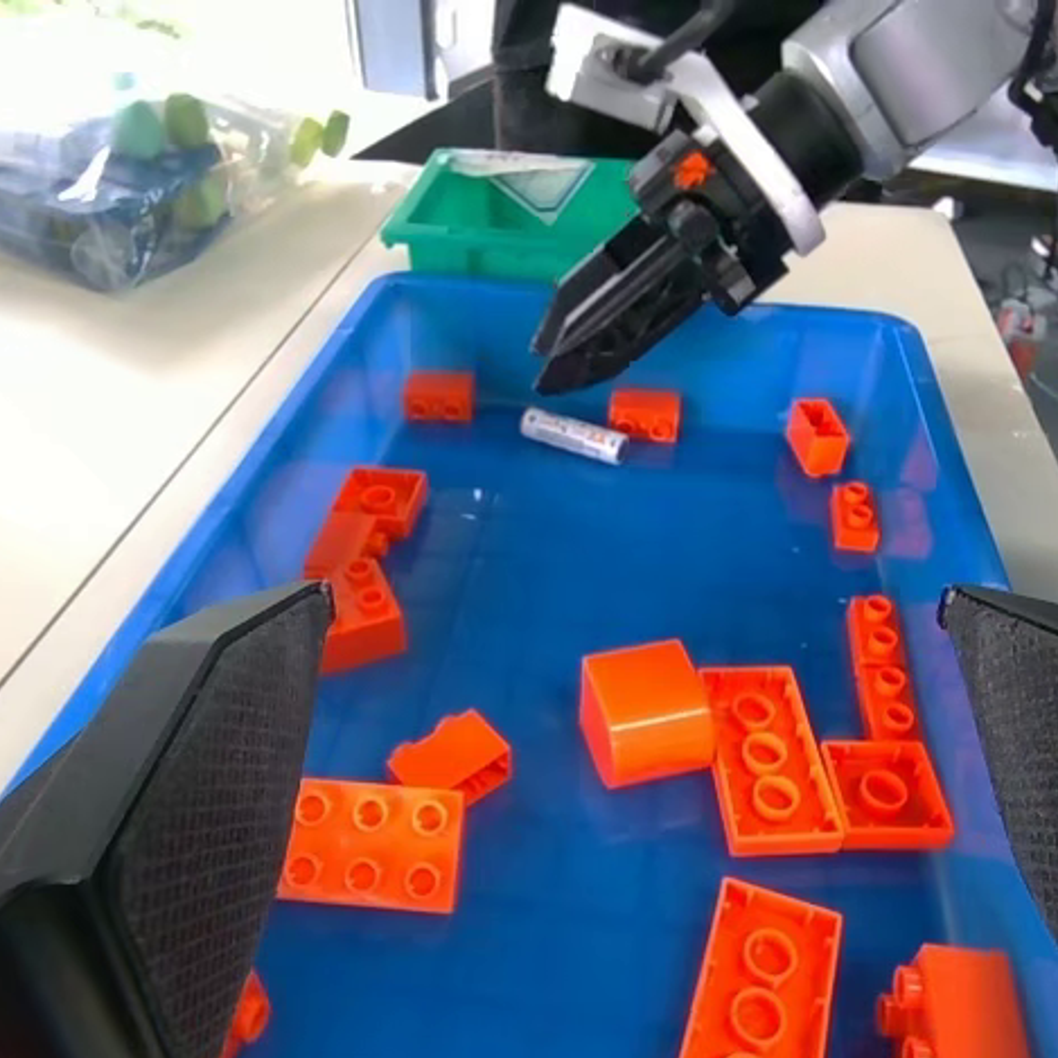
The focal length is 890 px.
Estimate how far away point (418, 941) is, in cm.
21.8
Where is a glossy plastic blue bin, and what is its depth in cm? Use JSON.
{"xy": [544, 558], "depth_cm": 32.5}
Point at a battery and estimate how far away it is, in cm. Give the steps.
Pixel: (569, 434)
Opposite edges: (523, 420), (624, 451)
Apparent size = sqrt((624 - 523)**2 + (451 - 420)**2) = 106 px
Physical size ~ 4.5 cm
Depth = focal length * physical size / apparent size = 890 * 4.5 / 106 = 37.8 cm
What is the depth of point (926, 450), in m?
0.30
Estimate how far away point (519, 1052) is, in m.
0.20
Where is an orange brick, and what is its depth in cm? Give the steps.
Pixel: (373, 844)
Opposite edges: (365, 904), (377, 783)
Apparent size = sqrt((377 - 365)**2 + (904 - 783)**2) = 122 px
Physical size ~ 2.9 cm
Depth = focal length * physical size / apparent size = 890 * 2.9 / 122 = 21.2 cm
